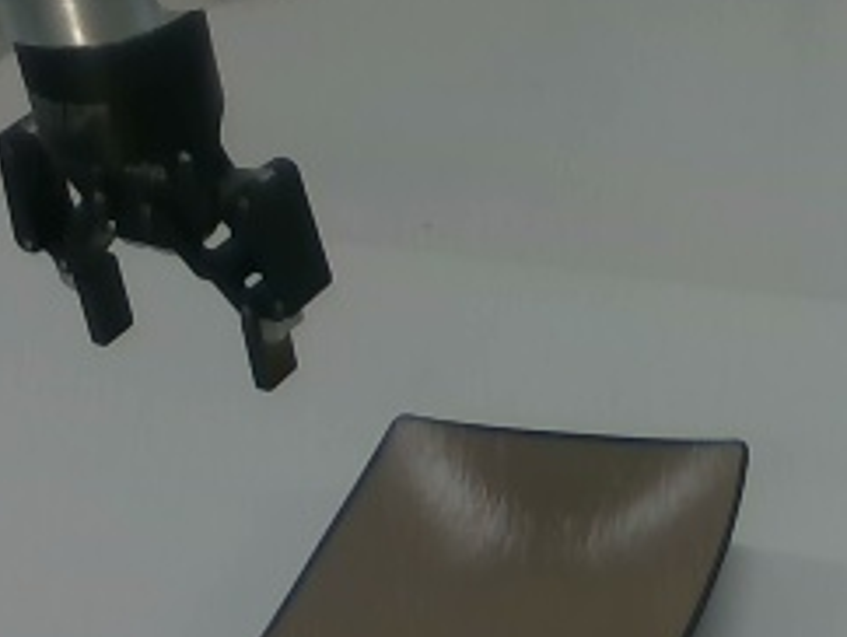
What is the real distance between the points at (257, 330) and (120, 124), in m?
0.11
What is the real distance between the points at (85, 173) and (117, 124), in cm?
6.4
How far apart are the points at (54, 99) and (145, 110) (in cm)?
3.5
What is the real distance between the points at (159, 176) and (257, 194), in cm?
4.9
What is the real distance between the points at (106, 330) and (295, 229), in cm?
13.5
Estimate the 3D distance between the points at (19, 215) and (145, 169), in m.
0.09
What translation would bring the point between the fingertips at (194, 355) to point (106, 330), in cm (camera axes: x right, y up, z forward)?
-4.1, 1.1, 1.5
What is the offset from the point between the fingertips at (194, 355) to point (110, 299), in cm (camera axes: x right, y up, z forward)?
-3.9, 2.5, 1.2
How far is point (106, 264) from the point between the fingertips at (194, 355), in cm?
5.6
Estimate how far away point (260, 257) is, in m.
0.84
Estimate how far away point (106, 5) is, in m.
0.78
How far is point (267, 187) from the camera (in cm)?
83.0
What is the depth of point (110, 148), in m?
0.82
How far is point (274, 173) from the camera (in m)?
0.83
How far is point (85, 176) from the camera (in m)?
0.87
